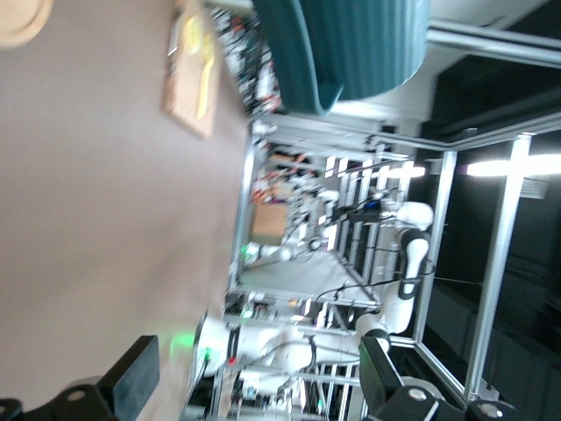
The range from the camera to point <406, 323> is 47.2 inches.
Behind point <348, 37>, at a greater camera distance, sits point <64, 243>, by 3.5 inches.
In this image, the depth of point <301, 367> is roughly 49.9 inches.
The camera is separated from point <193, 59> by 26.6 inches.
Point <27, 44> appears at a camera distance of 10.6 inches.
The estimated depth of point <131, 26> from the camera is 17.1 inches.
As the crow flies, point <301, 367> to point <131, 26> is 47.1 inches.
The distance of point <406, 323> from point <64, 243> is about 44.6 inches.
